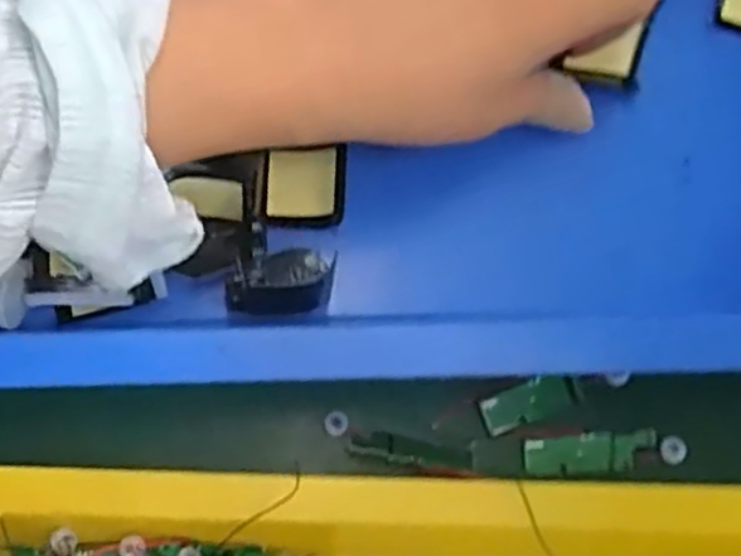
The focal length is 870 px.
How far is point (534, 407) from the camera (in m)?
0.293
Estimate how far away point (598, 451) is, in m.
0.291
